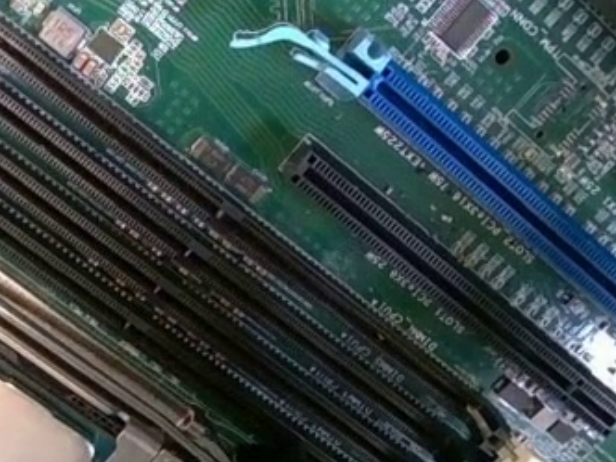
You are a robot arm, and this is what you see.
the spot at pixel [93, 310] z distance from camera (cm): 14.5
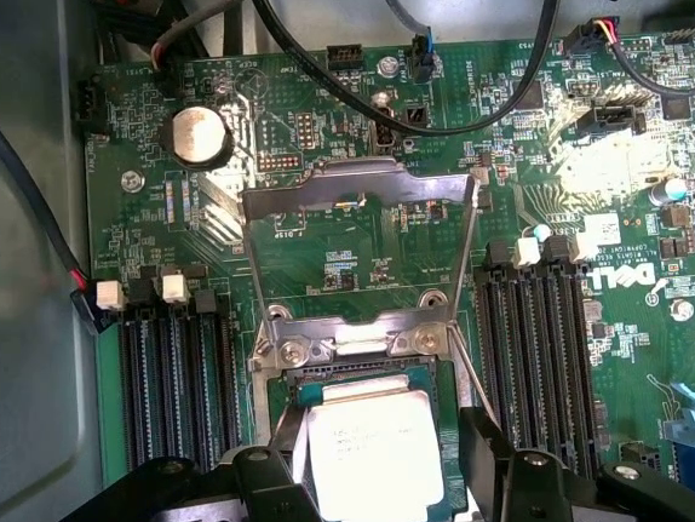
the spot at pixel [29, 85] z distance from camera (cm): 14.4
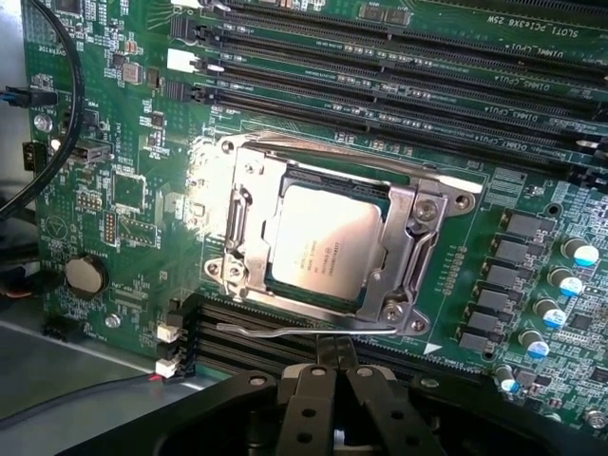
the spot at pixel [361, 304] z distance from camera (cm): 15.6
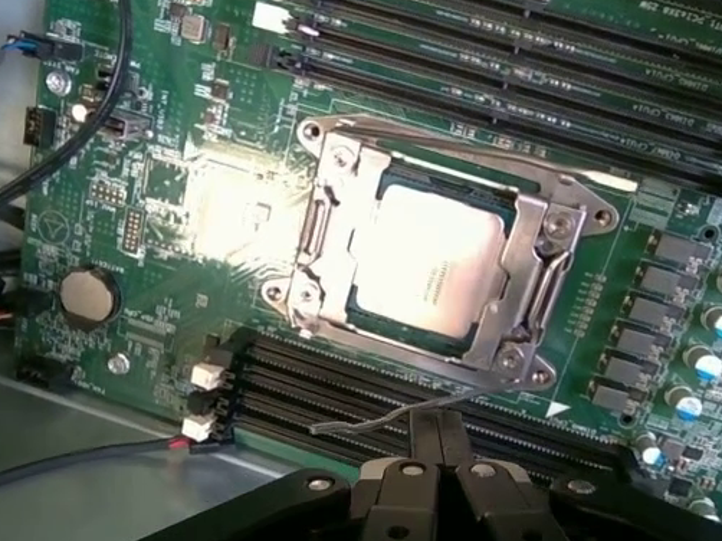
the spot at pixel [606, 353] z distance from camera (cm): 17.8
